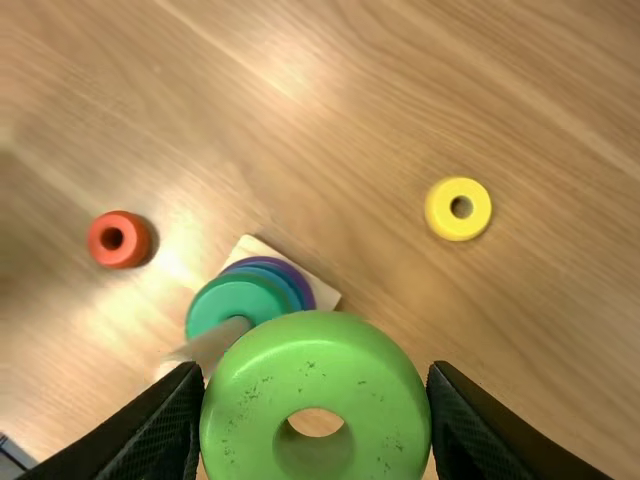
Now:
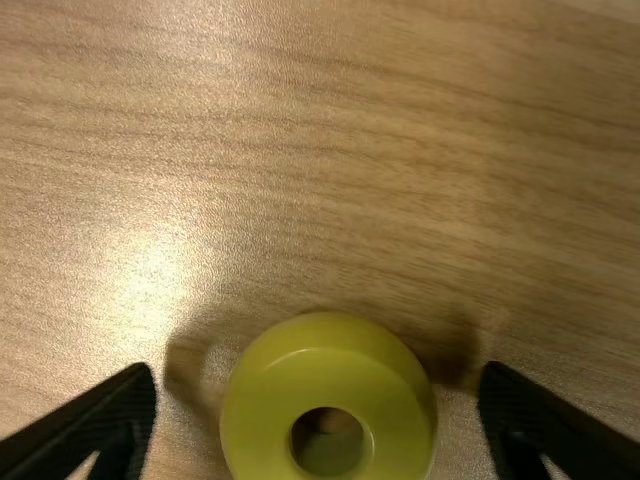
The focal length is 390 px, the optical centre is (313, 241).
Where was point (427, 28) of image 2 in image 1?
[518, 114]
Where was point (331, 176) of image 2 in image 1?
[478, 143]
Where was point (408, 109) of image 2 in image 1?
[506, 133]
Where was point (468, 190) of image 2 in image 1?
[515, 162]
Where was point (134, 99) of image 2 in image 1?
[429, 100]
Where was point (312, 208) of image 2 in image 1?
[469, 150]
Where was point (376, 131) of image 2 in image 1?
[495, 136]
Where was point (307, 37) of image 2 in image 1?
[485, 104]
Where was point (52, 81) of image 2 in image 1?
[407, 85]
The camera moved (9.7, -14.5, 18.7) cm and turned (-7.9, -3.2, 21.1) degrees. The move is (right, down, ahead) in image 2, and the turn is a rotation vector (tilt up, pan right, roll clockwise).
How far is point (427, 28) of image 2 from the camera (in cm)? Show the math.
Match in image 1: (518, 114)
Lens distortion: small
With the camera's turn undone = (518, 114) rotated by (7.9, 3.2, -21.1) degrees = (485, -31)
Disparity in y = -31 - 28 = -59 px
Pixels from centre = -31 - 241 = -272 px
Depth = (focal length * move down - pixels from centre * move ahead) / disparity = (390 * (-14.5) - (-272) * 18.7) / (-59) = (-5655 - (-5086.4)) / (-59) = -568.6 / (-59) = 9.6 cm
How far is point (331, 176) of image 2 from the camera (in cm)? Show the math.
Match in image 1: (478, 143)
Lens distortion: small
With the camera's turn undone = (478, 143) rotated by (7.9, 3.2, -21.1) degrees = (453, 19)
Disparity in y = 19 - 176 = -157 px
Pixels from centre = 19 - 241 = -222 px
Depth = (focal length * move down - pixels from centre * move ahead) / disparity = (390 * (-14.5) - (-222) * 18.7) / (-157) = (-5655 - (-4151.4)) / (-157) = -1503.6 / (-157) = 9.6 cm
